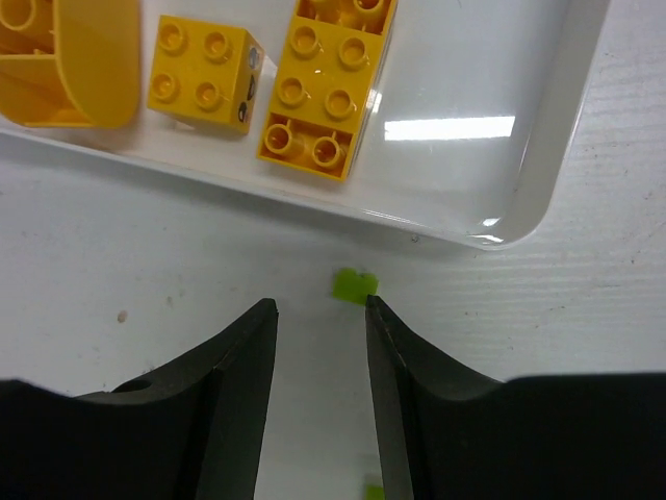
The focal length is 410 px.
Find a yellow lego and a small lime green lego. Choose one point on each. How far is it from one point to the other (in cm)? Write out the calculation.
Yellow lego: pixel (206, 65), depth ≈ 13.6 cm
Small lime green lego: pixel (352, 286), depth ≈ 15.6 cm
Difference in the image plane ≈ 9.0 cm
Depth difference = 15.6 - 13.6 = 2.0 cm
Distance = √(difference in the image plane² + depth difference²) = √(9.0² + 2.0²) = 9.2 cm
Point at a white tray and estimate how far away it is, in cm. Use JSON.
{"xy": [495, 70], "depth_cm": 14.3}
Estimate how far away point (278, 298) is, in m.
0.166
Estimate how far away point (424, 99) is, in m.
0.147
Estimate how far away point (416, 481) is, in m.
0.066
